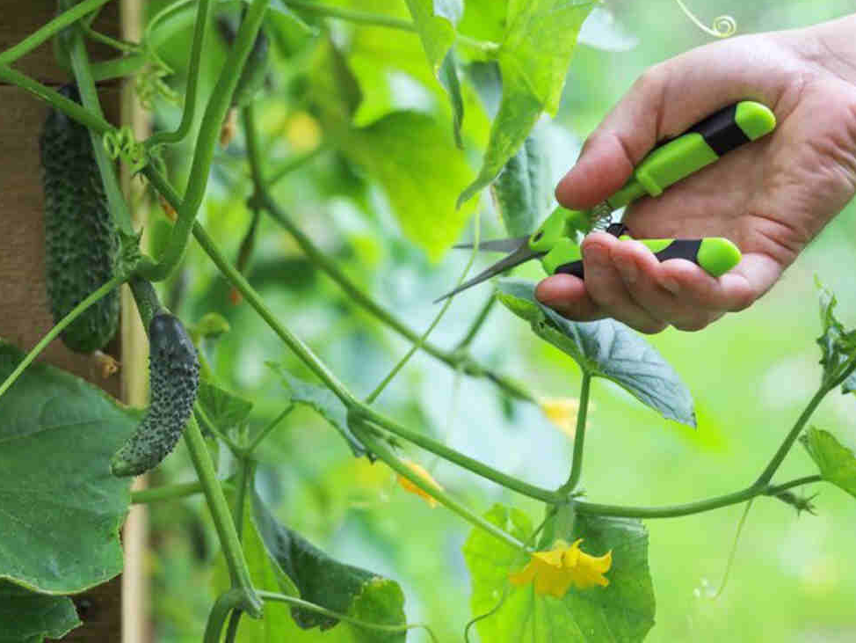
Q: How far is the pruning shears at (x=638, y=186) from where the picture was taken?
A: 842 mm or so.
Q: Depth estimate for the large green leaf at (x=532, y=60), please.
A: Depth: 739 mm.
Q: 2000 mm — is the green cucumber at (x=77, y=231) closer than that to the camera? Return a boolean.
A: true
